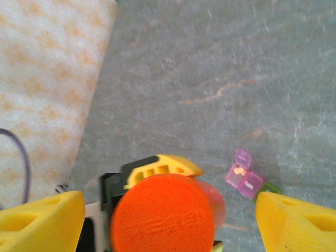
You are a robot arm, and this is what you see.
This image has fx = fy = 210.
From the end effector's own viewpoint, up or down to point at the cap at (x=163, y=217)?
down
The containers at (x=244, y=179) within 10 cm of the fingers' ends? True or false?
false
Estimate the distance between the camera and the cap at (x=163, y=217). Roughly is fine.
~10 cm
